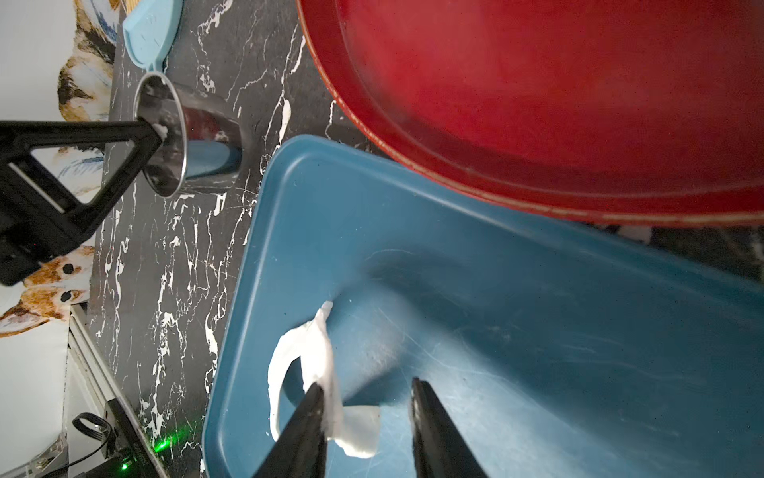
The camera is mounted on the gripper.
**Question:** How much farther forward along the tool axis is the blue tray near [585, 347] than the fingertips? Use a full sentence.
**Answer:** The axial distance from the jaws to the blue tray near [585, 347] is 13 mm.

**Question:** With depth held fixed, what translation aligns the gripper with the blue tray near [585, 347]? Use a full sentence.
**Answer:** In the plane normal to the approach direction, the tool must move to align with the blue tray near [585, 347] by 82 mm to the right and 8 mm up.

